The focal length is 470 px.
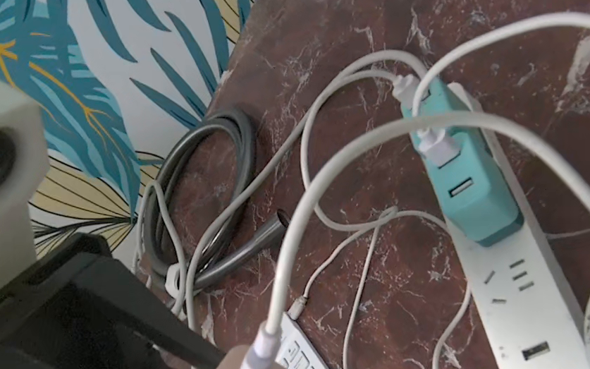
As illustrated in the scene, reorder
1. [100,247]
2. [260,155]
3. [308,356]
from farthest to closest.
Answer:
[260,155] > [308,356] > [100,247]

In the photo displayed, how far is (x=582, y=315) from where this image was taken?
229 millimetres

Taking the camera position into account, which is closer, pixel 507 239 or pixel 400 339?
pixel 507 239

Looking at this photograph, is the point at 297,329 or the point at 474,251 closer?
the point at 474,251

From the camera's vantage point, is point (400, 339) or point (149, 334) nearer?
point (149, 334)

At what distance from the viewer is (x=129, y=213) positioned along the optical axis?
71.3 cm

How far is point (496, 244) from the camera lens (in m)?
0.256

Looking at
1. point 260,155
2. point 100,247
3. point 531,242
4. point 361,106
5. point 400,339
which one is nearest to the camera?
point 100,247

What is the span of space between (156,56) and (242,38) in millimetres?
127

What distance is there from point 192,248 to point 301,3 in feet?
0.956

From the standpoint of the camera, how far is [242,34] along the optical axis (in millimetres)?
663

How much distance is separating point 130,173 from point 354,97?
0.400 metres

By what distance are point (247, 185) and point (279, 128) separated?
0.068 meters

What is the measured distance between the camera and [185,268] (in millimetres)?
480

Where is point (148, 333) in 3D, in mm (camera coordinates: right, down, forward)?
(-53, 51, 167)

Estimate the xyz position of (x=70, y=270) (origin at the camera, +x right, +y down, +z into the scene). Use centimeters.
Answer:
(-8.7, 3.2, 18.1)

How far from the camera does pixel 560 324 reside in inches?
8.50

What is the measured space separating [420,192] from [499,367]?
128mm

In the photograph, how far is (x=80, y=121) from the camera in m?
0.653

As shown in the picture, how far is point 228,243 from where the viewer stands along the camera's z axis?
49.4 cm

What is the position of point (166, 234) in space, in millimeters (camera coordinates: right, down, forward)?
(-169, 64, 621)

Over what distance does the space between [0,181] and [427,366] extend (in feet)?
0.802

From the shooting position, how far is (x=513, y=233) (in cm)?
25.2
